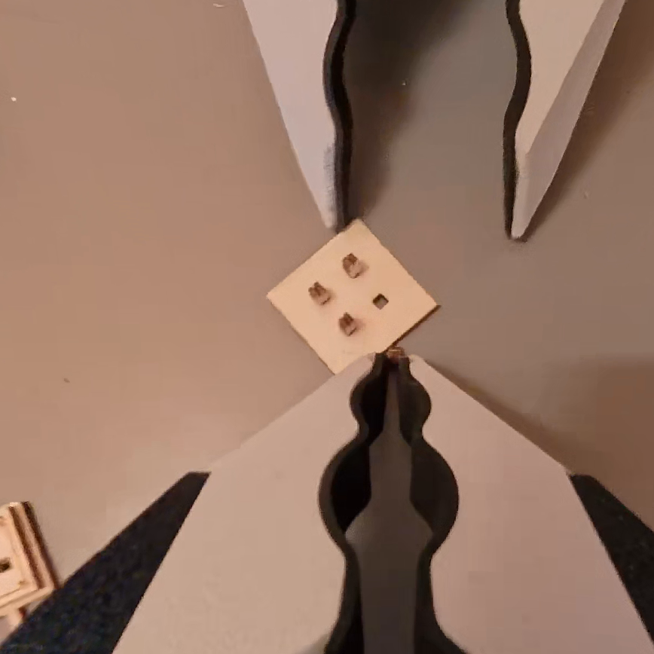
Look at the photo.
[request] what depth is the spot at pixel [339, 254] at
Give it in m. A rough figure will do.
[reply] about 0.17 metres
[request] what depth is the small square wooden plate at [353, 322] at
Give it in m. A rough figure will do.
[reply] about 0.16 metres
[request] what depth is the spot at pixel [93, 521] at
Give it in m. A rough figure will do.
[reply] about 0.16 metres
[request] what depth is the spot at pixel [580, 457] at
Give it in m. A rough figure will do.
[reply] about 0.14 metres
[request] what depth is the spot at pixel [640, 319] at
Give it in m. A rough figure will do.
[reply] about 0.15 metres
[request] what depth is the spot at pixel [371, 161] at
Give it in m. A rough figure will do.
[reply] about 0.18 metres
[request] Q: distance between the small square wooden plate at [353, 322] and the spot at pixel [339, 254], in m? A rough figure will do.
[reply] about 0.02 metres
